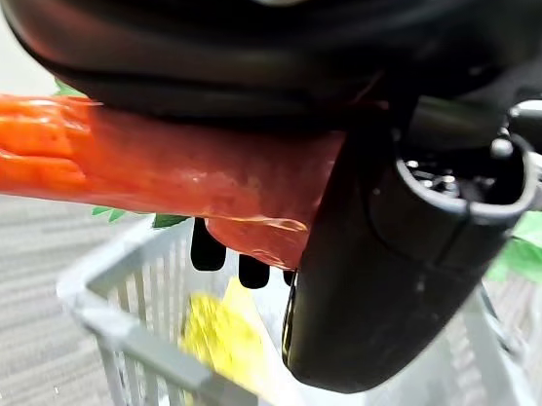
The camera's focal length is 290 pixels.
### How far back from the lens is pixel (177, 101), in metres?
0.064 metres

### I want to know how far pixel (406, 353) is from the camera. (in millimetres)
71 millimetres

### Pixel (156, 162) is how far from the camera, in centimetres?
7.8 centimetres

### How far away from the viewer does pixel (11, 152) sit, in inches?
3.2 inches

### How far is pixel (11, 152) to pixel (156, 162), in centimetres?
4.0 centimetres

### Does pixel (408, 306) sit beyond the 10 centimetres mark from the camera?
no

